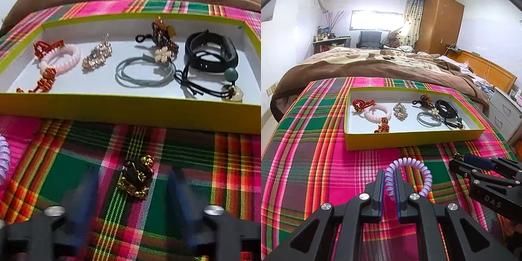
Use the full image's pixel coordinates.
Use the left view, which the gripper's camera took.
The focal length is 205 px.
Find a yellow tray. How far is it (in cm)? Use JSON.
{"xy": [134, 110], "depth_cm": 14.2}
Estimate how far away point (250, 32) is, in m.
0.190
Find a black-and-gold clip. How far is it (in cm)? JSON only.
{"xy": [139, 175], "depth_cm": 11.9}
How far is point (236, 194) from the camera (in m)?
0.114
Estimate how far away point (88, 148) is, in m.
0.149
